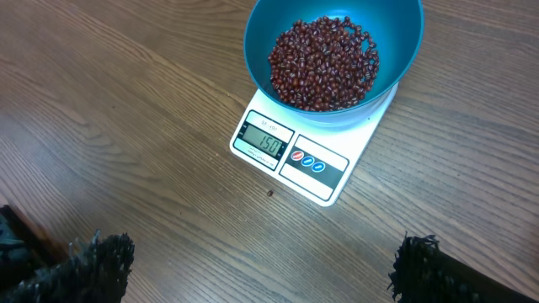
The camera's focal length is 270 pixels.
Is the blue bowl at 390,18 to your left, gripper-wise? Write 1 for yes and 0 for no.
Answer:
0
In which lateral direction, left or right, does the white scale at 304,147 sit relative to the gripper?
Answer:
right
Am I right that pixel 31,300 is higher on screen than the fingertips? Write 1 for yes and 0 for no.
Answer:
0
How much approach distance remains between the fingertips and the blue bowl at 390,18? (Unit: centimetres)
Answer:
24.5 centimetres
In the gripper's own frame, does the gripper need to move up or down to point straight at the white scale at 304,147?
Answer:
down
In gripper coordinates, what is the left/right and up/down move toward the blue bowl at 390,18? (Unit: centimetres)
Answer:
12.7 centimetres right / 8.0 centimetres up
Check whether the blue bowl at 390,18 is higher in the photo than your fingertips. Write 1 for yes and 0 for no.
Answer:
1
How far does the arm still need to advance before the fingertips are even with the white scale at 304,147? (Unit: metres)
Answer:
0.229 metres
